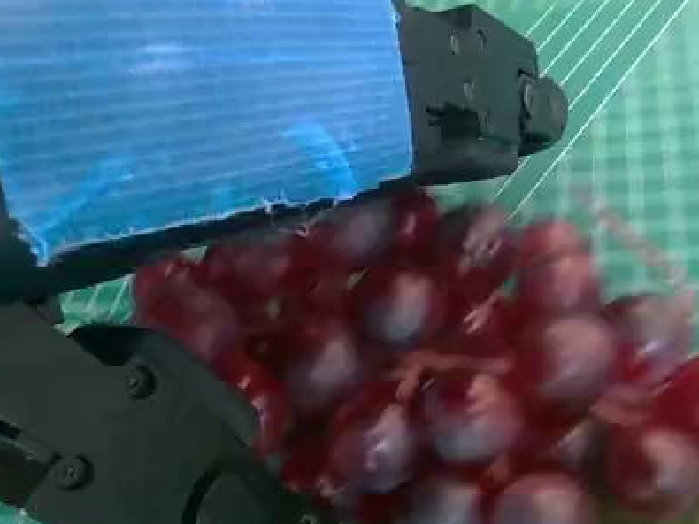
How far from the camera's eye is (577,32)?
0.254 metres

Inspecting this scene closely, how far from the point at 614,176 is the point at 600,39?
7.2cm

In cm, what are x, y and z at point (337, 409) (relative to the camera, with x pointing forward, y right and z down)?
(11.3, -0.2, 2.4)

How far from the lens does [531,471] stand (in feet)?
0.332

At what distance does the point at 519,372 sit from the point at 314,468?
0.123 ft

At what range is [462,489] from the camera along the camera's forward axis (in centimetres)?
10.3

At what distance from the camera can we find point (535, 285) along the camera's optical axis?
0.114 m

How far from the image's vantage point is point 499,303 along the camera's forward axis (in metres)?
0.117

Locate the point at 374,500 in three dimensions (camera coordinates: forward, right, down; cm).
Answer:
(11.0, 0.4, 3.9)

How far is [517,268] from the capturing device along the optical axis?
11.9cm

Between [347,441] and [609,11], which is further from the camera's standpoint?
[609,11]

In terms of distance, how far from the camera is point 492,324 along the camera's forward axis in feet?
0.375

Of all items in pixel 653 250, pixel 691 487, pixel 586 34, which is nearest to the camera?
pixel 691 487

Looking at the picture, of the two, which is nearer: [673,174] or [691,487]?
[691,487]

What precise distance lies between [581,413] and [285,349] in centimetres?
4.9

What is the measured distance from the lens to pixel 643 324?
106mm

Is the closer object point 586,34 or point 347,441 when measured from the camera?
point 347,441

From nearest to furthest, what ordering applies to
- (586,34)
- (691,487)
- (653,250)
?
(691,487) → (653,250) → (586,34)

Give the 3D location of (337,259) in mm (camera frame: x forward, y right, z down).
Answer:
(119, -2, 0)

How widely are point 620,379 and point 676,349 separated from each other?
0.011 meters

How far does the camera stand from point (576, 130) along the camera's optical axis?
218mm

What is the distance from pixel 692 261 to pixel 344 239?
103 mm

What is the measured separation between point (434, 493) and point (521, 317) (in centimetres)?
3.2
